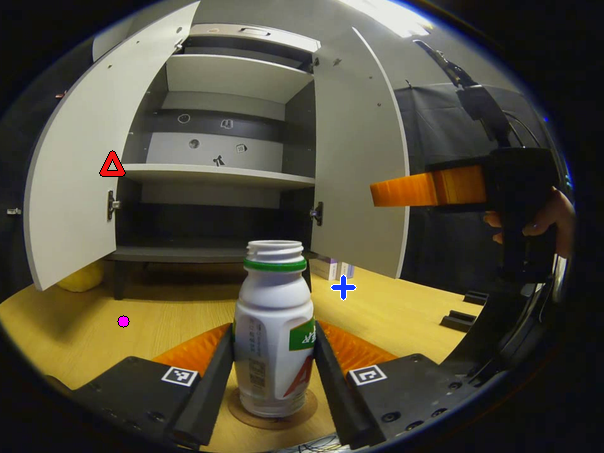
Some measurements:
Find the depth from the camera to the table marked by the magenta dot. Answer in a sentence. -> The range from the camera to the table marked by the magenta dot is 22 cm.
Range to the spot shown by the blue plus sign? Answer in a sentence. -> The range from the camera to the spot shown by the blue plus sign is 59 cm.
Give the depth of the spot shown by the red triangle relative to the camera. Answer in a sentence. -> The image puts the spot shown by the red triangle at a depth of 24 cm.
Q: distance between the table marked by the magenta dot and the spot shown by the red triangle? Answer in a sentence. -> Between the table marked by the magenta dot and the spot shown by the red triangle, the distance is 35 cm.
